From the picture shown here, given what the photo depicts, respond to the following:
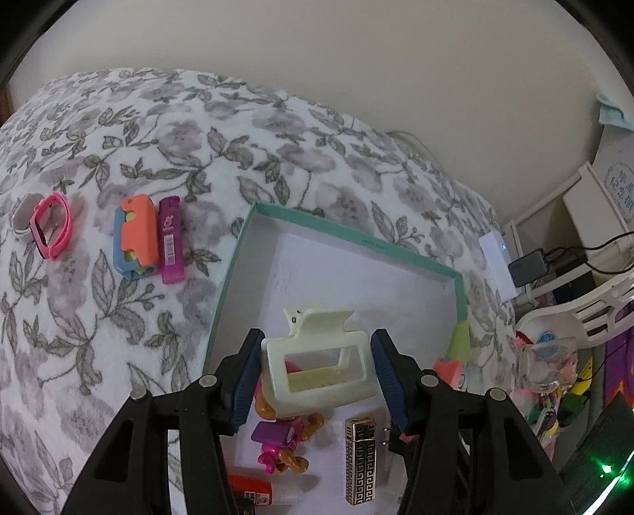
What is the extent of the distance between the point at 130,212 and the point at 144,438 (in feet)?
0.603

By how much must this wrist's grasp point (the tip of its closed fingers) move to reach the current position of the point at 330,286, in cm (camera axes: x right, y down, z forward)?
(1.3, -2.2, 8.0)

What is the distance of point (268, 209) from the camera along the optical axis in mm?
192

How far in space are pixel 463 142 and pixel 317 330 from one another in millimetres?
457

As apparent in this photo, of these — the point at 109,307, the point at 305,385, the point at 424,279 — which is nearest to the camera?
the point at 305,385

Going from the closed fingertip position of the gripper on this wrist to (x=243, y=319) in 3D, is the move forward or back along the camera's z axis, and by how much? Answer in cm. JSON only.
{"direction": "forward", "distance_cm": 4.5}

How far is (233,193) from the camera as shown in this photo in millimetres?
216

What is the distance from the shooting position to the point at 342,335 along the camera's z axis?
0.108 meters

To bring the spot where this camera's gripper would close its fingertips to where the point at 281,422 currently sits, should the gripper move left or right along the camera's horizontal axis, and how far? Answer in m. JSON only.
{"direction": "left", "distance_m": 0.021}

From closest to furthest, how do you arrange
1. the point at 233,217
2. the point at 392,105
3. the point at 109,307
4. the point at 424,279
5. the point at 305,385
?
1. the point at 305,385
2. the point at 109,307
3. the point at 233,217
4. the point at 424,279
5. the point at 392,105

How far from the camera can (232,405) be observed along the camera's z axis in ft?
0.212

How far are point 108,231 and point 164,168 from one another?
88mm

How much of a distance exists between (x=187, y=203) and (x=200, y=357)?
0.137 meters

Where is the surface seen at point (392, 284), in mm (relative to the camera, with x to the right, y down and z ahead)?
(76, 12, 234)

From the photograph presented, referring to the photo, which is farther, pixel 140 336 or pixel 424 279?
pixel 424 279

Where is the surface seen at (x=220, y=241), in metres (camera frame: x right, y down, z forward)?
(-0.081, -0.026, 0.195)

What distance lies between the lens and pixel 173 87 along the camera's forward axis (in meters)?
0.251

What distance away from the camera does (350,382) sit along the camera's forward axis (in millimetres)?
99

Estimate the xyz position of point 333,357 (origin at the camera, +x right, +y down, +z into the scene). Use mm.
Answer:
(14, 66, 182)

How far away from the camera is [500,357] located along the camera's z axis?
264 millimetres

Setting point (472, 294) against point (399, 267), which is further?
point (472, 294)

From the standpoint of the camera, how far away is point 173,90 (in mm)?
249

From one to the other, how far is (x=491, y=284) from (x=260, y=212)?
349mm

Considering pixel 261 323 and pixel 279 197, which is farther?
pixel 279 197

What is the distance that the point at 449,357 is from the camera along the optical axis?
0.496 feet

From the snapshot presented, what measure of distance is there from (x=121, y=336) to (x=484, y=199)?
0.613m

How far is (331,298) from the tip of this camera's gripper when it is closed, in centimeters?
7.8
